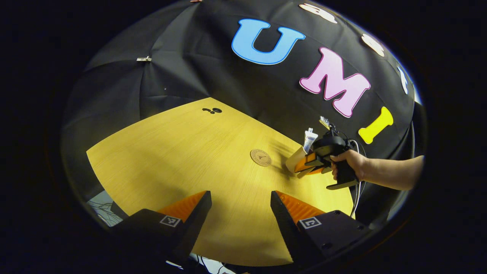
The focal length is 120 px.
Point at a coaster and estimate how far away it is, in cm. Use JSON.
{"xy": [260, 157], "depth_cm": 45.4}
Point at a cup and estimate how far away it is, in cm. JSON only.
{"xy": [296, 160], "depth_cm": 40.0}
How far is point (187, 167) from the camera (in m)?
0.285
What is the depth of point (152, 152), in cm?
25.7
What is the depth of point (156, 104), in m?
0.569
